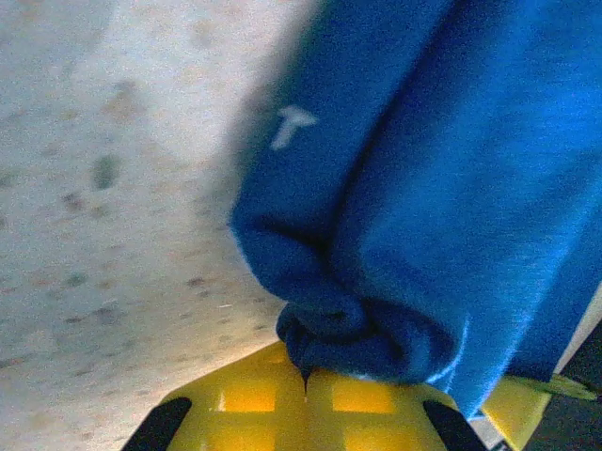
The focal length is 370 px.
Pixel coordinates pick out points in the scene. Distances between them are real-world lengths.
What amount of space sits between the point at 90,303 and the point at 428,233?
73 millimetres

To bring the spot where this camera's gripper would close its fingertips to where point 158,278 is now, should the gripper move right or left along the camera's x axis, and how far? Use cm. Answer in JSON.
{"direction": "left", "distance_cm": 2.9}

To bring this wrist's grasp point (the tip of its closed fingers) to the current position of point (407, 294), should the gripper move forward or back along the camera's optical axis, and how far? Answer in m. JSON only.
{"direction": "back", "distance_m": 0.017}

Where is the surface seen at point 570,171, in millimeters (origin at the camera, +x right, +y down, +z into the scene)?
(74, -15, 100)

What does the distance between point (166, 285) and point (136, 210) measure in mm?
18

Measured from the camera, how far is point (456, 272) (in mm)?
100

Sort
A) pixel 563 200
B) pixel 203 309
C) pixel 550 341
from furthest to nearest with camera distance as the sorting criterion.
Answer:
pixel 550 341 → pixel 563 200 → pixel 203 309

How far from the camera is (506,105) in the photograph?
0.086 m

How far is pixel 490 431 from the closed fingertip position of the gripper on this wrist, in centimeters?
47.5

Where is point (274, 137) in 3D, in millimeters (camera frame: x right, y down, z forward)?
(-5, -17, 69)

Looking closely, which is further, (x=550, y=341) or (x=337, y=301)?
(x=550, y=341)

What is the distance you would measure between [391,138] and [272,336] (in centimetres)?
6.1

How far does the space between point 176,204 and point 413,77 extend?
0.168ft

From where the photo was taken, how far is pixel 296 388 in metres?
0.066

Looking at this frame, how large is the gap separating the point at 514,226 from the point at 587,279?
5.62 inches

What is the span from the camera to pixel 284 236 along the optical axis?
0.246ft

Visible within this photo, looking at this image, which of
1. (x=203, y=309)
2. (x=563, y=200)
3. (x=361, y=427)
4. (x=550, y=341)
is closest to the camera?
(x=361, y=427)

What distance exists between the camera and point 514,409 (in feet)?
0.643

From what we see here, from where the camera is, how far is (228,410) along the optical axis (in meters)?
0.067

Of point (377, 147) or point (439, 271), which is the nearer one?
point (377, 147)

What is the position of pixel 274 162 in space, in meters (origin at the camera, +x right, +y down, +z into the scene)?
(-0.005, -0.012, 0.070)

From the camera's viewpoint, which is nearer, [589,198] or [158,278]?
[158,278]

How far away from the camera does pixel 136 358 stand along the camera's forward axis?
0.077 m

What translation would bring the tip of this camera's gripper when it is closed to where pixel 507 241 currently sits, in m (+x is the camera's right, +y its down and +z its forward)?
(0.056, -0.030, 0.008)

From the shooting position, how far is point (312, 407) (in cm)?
6.1

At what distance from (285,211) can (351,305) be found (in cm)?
2.3

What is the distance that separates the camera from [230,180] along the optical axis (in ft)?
0.227
